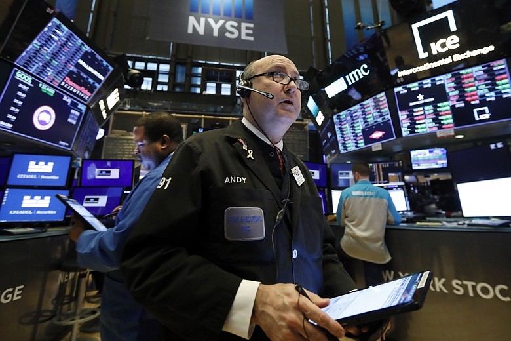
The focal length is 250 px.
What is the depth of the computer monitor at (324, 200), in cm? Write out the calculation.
Edges: (320, 190), (326, 214)
Physical size ~ 39.9 cm
Apparent size = sqrt((326 - 320)**2 + (214 - 190)**2) = 25 px
Distance = focal length * physical size / apparent size = 250 * 39.9 / 25 = 399.0 cm
